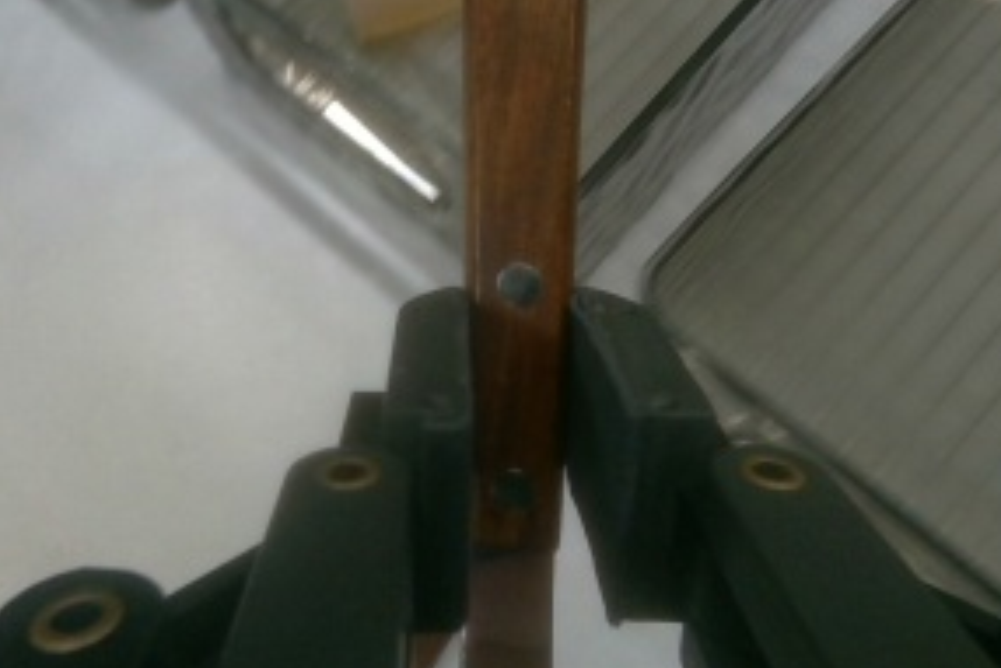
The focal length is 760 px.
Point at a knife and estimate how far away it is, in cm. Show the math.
Position in the image: (523, 89)
Edges: (470, 297), (568, 297)
Size in pixels = 568 − 470 = 98 px
True size ≈ 1.1 cm
Distance from the camera = focal length × true size / size in pixels = 760 × 1.1 / 98 = 8.5 cm
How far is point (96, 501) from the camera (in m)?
0.22
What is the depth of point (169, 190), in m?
0.26
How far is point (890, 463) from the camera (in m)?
0.20
